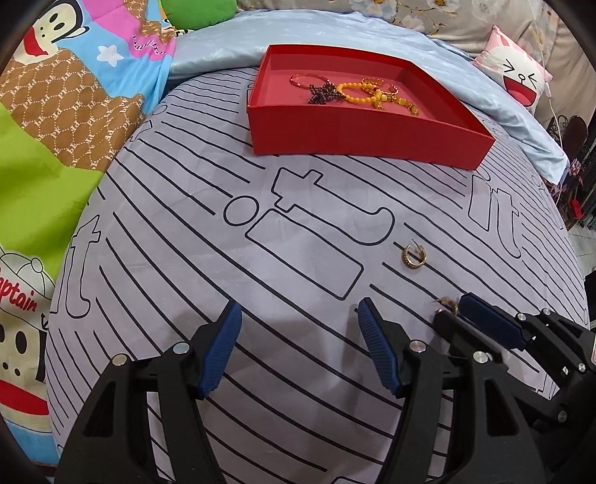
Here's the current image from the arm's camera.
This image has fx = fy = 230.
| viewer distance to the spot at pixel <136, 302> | 0.12 m |
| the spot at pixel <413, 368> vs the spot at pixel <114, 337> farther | The spot at pixel <114, 337> |
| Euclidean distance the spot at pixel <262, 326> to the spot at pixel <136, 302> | 0.09 m |
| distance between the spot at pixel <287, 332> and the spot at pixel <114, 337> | 0.12 m |
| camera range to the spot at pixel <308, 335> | 0.12 m |
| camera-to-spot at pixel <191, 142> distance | 0.20 m |
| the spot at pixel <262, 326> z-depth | 0.12 m |
